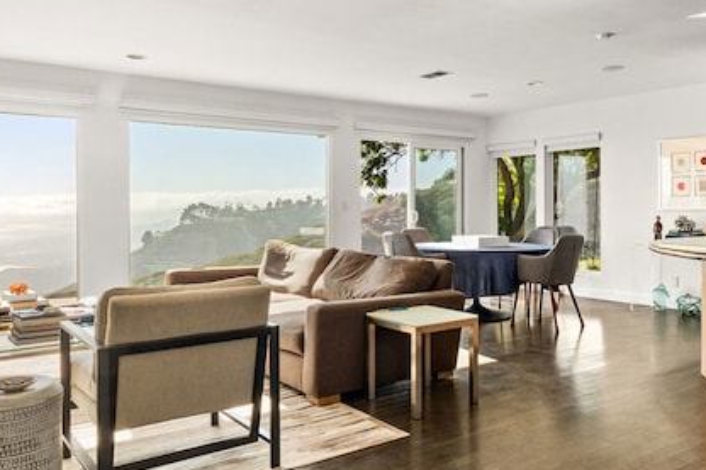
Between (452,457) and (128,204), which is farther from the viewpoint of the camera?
(128,204)

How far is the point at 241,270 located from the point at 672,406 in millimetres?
3599

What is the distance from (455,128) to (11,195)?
535cm

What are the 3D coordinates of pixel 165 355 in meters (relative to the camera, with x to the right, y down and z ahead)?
(-0.73, 0.47, 2.65)

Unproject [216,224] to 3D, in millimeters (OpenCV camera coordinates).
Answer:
(-1478, -118, 7318)

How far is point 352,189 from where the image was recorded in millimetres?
8006

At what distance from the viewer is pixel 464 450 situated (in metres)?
3.06

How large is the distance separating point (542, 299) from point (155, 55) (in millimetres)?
4568

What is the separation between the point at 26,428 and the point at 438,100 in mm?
6249

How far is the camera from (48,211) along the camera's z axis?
6.39 meters

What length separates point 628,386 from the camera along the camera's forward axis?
4.00 metres

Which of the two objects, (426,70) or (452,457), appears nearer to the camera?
(452,457)

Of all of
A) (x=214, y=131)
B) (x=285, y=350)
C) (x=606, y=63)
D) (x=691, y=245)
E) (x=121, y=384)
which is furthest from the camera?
(x=214, y=131)

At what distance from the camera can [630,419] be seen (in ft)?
11.1

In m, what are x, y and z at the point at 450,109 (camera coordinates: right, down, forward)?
(1.31, -1.68, 8.55)

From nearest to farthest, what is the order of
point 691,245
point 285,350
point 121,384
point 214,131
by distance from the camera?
point 121,384
point 691,245
point 285,350
point 214,131

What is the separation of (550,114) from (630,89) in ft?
4.75

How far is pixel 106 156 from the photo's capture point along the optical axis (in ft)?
21.4

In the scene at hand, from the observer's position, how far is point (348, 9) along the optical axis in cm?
428

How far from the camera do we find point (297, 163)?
25.4ft

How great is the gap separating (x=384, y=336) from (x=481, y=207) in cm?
554

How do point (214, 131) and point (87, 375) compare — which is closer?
point (87, 375)

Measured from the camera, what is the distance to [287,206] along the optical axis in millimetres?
7724
